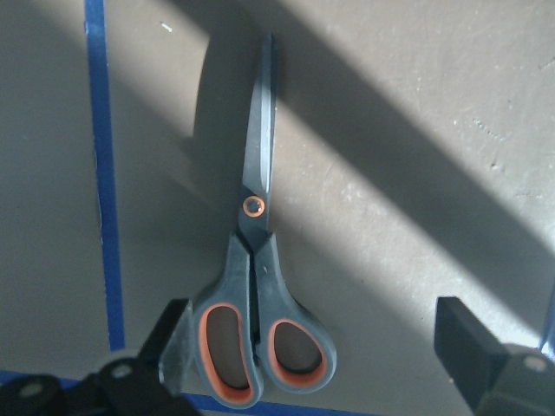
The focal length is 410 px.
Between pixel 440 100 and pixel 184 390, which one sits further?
pixel 184 390

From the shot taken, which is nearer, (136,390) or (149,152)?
(136,390)

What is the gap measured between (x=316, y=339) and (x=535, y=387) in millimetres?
128

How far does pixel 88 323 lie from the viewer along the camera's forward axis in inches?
9.07

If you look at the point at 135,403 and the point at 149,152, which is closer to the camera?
the point at 135,403

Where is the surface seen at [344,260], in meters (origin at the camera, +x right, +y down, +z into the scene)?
(0.031, 0.028, 0.209)

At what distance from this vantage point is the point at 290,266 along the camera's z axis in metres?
0.21

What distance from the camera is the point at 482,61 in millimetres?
181

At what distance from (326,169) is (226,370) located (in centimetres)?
12.3

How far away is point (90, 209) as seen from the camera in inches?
8.39

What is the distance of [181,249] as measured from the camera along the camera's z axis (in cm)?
21.5

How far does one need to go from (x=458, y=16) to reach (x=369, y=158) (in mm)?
72

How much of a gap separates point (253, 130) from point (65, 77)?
9.6cm

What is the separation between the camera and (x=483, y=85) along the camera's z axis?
0.602 ft

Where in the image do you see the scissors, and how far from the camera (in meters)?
[258, 285], 0.200 meters

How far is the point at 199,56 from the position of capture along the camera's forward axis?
19.0 cm

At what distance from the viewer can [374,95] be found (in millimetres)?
188

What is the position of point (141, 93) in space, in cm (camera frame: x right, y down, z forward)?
(-6.9, -5.5, 19.6)
